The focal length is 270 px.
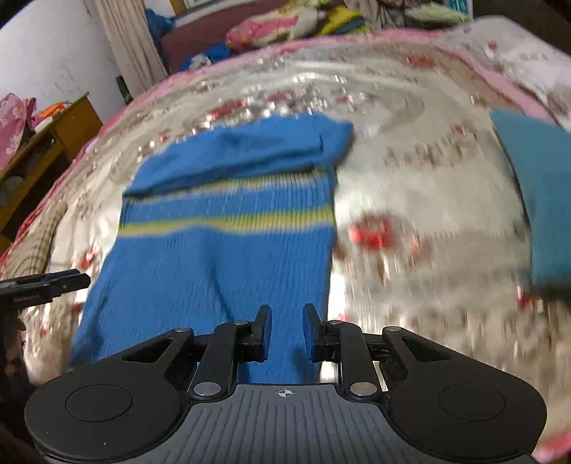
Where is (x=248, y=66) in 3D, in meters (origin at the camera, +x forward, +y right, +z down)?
(0.786, -0.134, -0.640)

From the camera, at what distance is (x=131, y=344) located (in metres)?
0.232

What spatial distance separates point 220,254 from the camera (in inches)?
10.60

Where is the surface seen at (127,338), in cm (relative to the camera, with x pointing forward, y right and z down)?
(23.8, -17.1, 9.9)

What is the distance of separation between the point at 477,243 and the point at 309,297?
177 mm

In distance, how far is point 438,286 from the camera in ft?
0.672

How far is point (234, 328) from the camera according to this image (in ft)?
0.301

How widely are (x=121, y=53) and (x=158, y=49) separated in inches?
14.35

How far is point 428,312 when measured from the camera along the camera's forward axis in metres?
0.195

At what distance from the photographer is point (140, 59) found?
1.666m

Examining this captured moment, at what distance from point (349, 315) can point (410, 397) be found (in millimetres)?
165

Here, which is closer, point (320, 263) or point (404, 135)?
point (320, 263)

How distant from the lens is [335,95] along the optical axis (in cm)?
47.9

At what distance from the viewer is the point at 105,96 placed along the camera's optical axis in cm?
175.8

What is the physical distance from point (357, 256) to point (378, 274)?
2.7 cm

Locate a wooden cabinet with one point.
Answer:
[43,150]

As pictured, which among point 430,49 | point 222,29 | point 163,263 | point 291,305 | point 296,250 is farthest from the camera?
point 222,29

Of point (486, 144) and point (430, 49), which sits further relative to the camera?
point (430, 49)
